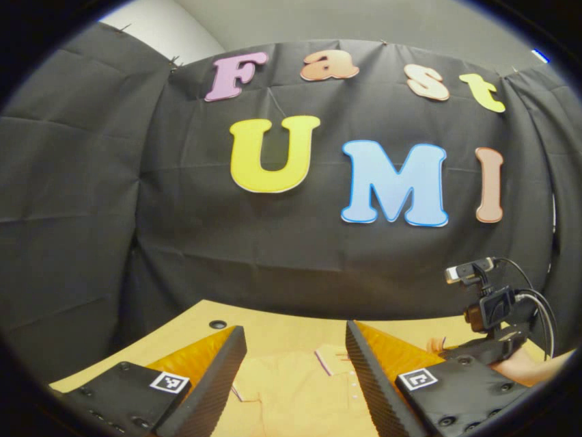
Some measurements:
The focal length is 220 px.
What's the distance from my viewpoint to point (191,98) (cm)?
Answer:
87.7
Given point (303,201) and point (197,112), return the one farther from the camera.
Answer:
point (197,112)
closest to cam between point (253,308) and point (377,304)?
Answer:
point (377,304)
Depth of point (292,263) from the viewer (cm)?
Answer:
73.5
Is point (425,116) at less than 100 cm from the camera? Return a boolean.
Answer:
true
